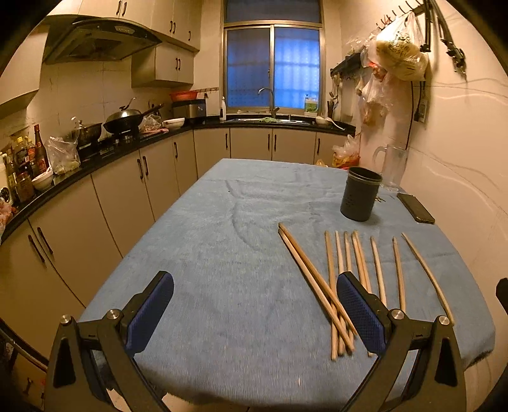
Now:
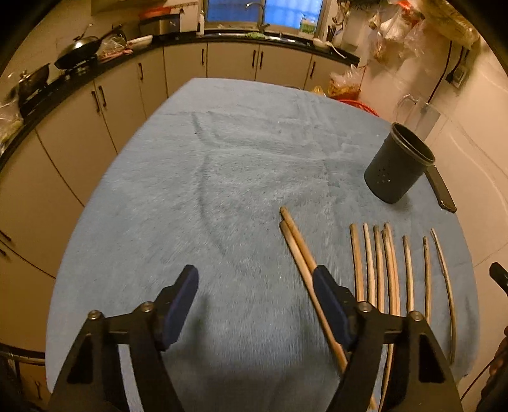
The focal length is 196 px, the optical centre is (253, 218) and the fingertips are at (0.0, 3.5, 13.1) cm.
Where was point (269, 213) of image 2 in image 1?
[272, 226]
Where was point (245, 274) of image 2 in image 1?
[257, 250]
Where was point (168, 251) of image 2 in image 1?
[213, 240]
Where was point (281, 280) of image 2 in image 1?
[278, 253]
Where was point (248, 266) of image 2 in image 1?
[258, 246]
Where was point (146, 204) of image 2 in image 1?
[200, 222]
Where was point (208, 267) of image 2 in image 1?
[236, 247]
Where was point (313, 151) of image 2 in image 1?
[303, 199]
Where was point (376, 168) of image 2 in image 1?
[344, 200]
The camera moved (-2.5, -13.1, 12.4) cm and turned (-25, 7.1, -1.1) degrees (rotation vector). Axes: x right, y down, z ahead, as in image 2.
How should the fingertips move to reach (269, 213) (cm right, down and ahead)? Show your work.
Same point in image 1: (272, 226)
Lens distortion: small
Corrected for the turn = (272, 226) rotated by (25, -7.1, 1.1) degrees = (249, 136)
Parallax in y = 136 − 213 = -77 px
Pixels from centre = 136 − 218 = -82 px
Depth = (focal length × move down − pixels from centre × move ahead) ÷ parallax = (196 × (-13.1) − (-82) × 12.4) ÷ (-77) = (-2567.6 − (-1016.8)) ÷ (-77) = -1550.8 ÷ (-77) = 20.1 cm
Right of the camera = (x − centre x) × depth ÷ focal length = (269 − 253) × 20.1 ÷ 196 = 1.6 cm
Down from the camera = (y − centre y) × depth ÷ focal length = (213 − 218) × 20.1 ÷ 196 = -0.5 cm
From the fingertips = (right, down, depth) − fingertips = (1.6, -0.5, 20.1) − (0.0, 3.5, 13.1) = (1.6, -4.0, 7.0) cm
Between the fingers? no
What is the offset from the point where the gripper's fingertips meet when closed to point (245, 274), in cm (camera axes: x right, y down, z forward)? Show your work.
Same point in image 1: (257, 250)
Lens distortion: small
Corrected for the turn = (257, 250) rotated by (25, -7.1, 1.1) degrees = (232, 162)
Parallax in y = 162 − 274 = -112 px
Pixels from centre = 162 − 218 = -56 px
Depth = (focal length × move down − pixels from centre × move ahead) ÷ parallax = (196 × (-13.1) − (-56) × 12.4) ÷ (-112) = (-2567.6 − (-694.4)) ÷ (-112) = -1873.2 ÷ (-112) = 16.7 cm
Right of the camera ≈ -0.7 cm
Down from the camera ≈ 5.0 cm
From the fingertips = (right, down, depth) − fingertips = (-0.7, 5.0, 16.7) − (0.0, 3.5, 13.1) = (-0.7, 1.5, 3.6) cm
Between the fingers? no
